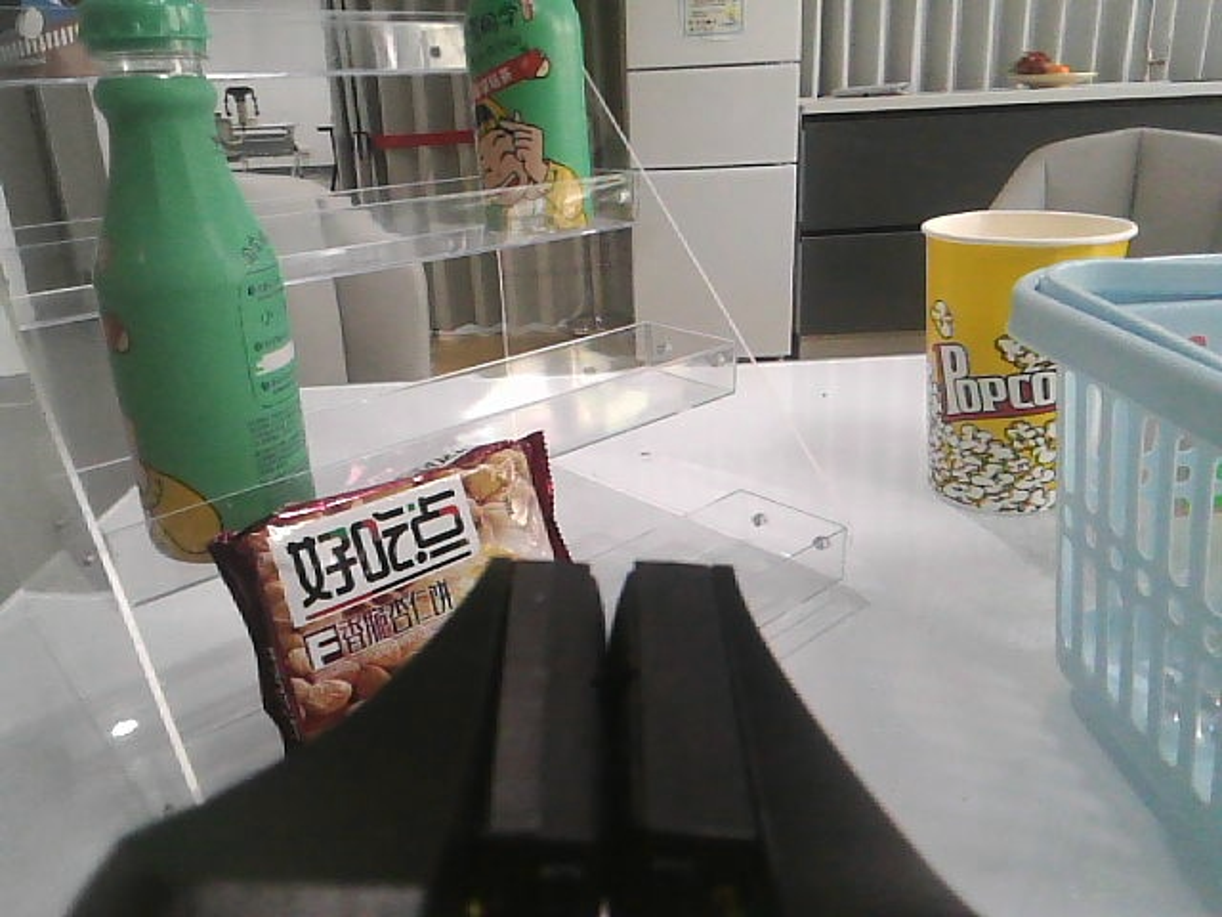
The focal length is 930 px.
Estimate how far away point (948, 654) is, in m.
0.464
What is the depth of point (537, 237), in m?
0.531
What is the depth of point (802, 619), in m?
0.500
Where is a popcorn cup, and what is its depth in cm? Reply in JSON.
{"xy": [990, 386], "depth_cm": 57.6}
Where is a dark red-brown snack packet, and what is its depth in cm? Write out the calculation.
Position in the image: (346, 581)
Edges: (253, 638), (558, 534)
Apparent size = sqrt((558 - 253)**2 + (638 - 534)**2) = 322 px
Actual size ~ 13.2 cm
Depth = focal length * actual size / apparent size = 930 * 13.2 / 322 = 38.1 cm
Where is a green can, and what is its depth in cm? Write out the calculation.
Position in the image: (524, 42)
Edges: (475, 118), (586, 109)
Apparent size = sqrt((586 - 475)**2 + (118 - 109)**2) = 111 px
Actual size ~ 6.3 cm
Depth = focal length * actual size / apparent size = 930 * 6.3 / 111 = 52.8 cm
